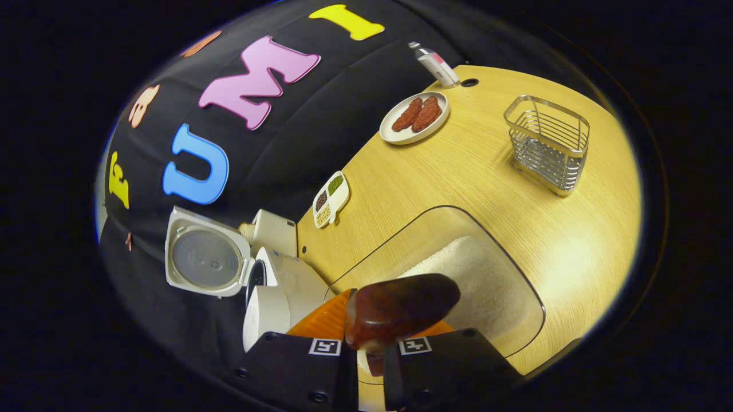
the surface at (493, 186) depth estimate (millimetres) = 215
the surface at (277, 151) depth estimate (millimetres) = 542
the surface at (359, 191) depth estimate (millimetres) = 451
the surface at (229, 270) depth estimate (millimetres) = 351
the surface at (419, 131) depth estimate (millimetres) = 371
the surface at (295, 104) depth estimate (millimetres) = 459
